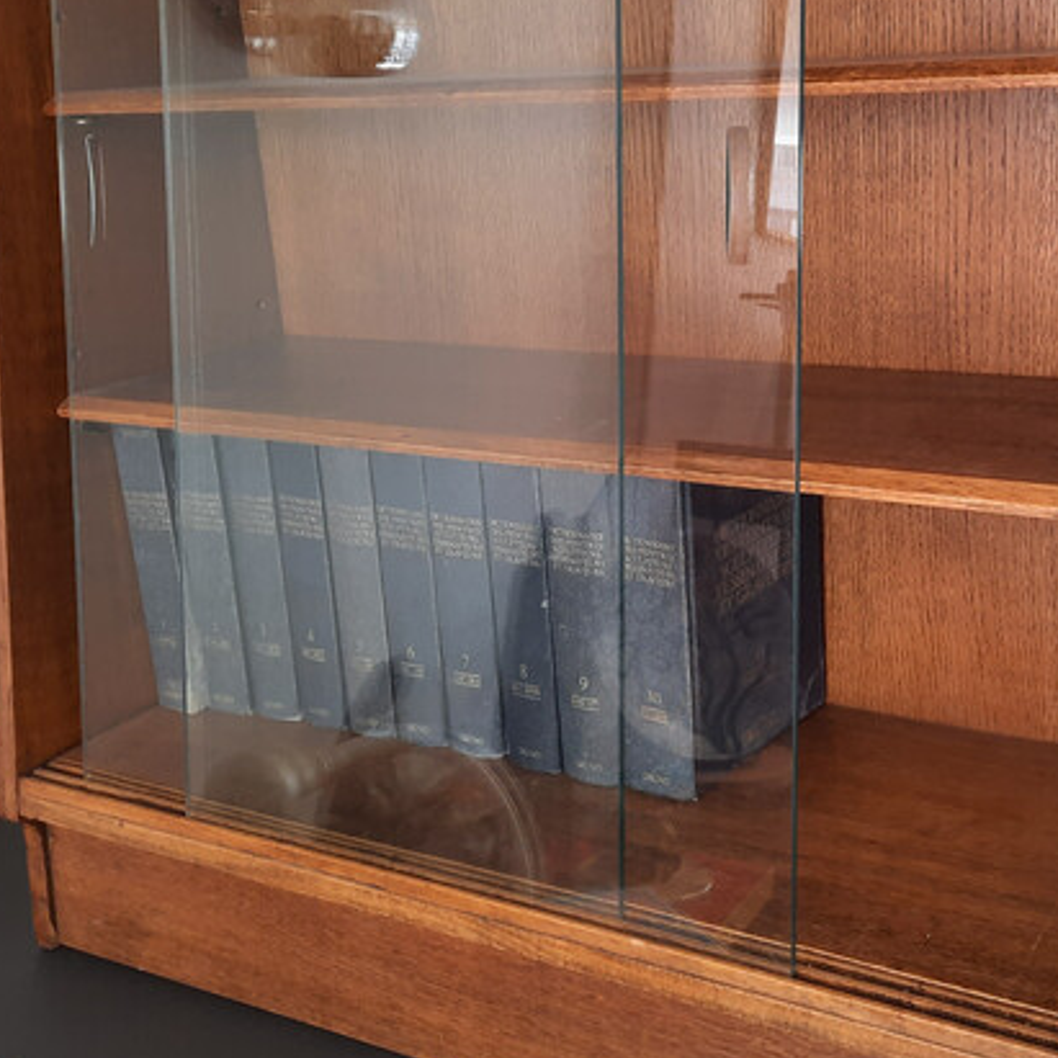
* **approx. length of the blue hardcover book at (660,639):** 0.22 m
* **sensor-to-blue hardcover book at (660,639) distance:** 1.32 m
